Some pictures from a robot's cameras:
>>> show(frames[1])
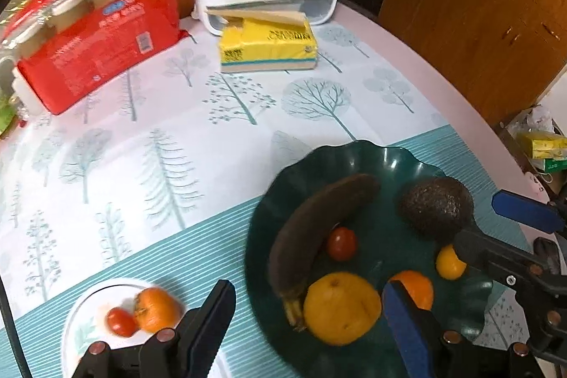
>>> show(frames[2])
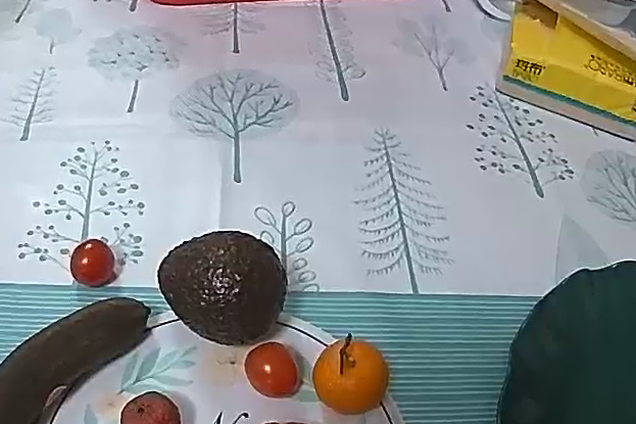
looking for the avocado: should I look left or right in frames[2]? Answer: left
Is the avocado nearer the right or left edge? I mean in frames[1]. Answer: right
